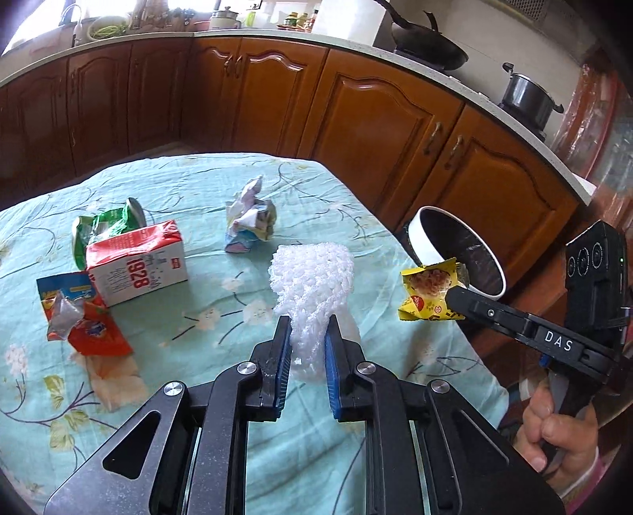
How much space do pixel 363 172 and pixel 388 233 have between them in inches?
19.40

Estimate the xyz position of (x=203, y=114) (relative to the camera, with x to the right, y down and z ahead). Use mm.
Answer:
(-534, -773, 1050)

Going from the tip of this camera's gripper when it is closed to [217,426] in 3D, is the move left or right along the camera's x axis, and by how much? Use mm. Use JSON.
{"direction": "left", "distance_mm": 22}

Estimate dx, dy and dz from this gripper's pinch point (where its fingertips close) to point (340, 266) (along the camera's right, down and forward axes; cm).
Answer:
(2.3, -3.1, 2.3)

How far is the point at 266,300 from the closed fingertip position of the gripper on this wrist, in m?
0.089

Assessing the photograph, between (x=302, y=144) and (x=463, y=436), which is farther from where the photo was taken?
(x=302, y=144)

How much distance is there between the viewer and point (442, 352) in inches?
8.56

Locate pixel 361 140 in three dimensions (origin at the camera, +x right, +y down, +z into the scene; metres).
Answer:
(0.180, -0.379, 0.695)

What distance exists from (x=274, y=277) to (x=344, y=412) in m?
0.103

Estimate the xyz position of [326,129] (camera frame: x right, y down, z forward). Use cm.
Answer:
(7.3, -44.3, 74.4)

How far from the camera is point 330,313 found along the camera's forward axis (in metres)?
0.125

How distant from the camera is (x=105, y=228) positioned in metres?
0.181

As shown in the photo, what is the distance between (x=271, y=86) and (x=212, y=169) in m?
0.679

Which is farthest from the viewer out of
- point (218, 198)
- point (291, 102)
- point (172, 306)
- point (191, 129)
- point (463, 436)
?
point (191, 129)

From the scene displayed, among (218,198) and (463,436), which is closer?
(463,436)

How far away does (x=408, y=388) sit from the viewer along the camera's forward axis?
69 mm

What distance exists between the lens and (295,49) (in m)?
0.627

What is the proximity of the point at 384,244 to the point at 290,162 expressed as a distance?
221 mm

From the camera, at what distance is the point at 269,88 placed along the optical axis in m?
0.777

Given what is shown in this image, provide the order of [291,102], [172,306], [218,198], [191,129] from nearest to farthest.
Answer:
[172,306], [218,198], [291,102], [191,129]

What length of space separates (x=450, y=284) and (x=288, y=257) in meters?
0.127

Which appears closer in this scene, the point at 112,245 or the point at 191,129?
the point at 112,245

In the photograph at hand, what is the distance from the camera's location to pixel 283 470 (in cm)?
11.7

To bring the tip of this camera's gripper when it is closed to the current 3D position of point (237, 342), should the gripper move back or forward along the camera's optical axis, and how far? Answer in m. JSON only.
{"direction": "forward", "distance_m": 0.047}

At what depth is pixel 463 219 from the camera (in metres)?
0.619

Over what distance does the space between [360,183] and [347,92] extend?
31.3cm

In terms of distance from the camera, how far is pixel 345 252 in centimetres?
16.7
